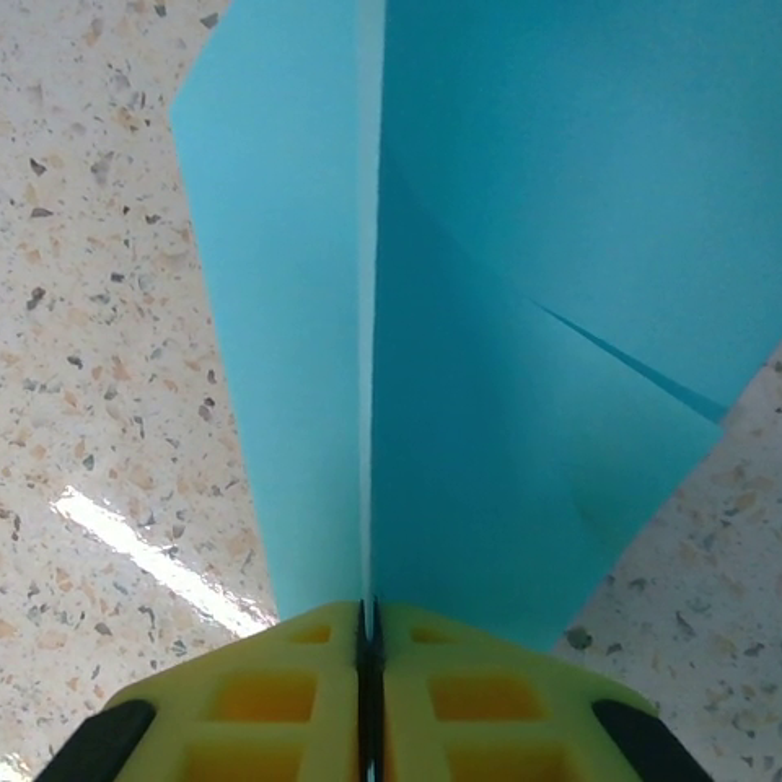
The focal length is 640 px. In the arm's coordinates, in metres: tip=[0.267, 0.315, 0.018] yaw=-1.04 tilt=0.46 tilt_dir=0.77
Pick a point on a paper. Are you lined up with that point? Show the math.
Paper: at (588, 204)
Going straight down, the gripper lands at: (376, 613)
Error right in the image ~ 0.032 m
Error up in the image ~ 0.062 m
Image right, in the arm's axes = (cos(yaw), sin(yaw)) = (cos(-1.04), sin(-1.04)) = (0.506, -0.862)
Image up, in the arm's axes = (-sin(yaw), cos(yaw)) = (0.862, 0.506)
Move = error right * image right + error up * image up = 0.032 * (0.506, -0.862) + 0.062 * (0.862, 0.506) = (0.070, 0.004) m
New position = tip + move = (0.267, 0.315) + (0.070, 0.004) = (0.337, 0.319) m
Distance to move = sqrt(0.070**2 + 0.004**2) = 0.070 m
Lined up (within 0.02 m)? 0.070 >= 0.02, so no
